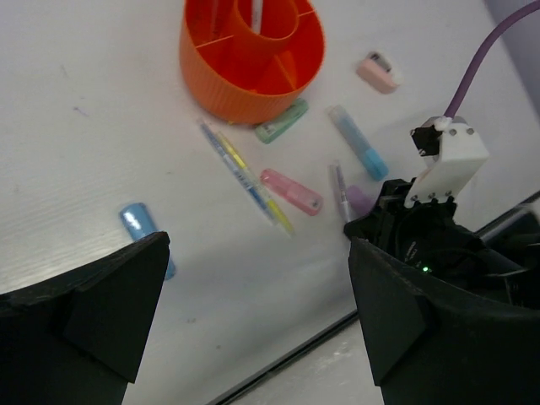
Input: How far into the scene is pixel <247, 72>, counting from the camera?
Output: Seen from the camera, pixel <247, 72> lies at a depth of 35.4 cm.
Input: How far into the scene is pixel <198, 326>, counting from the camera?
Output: Seen from the camera, pixel <198, 326> lies at a depth of 34.7 cm.
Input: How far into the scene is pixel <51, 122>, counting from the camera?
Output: Seen from the camera, pixel <51, 122> lies at a depth of 33.3 cm.
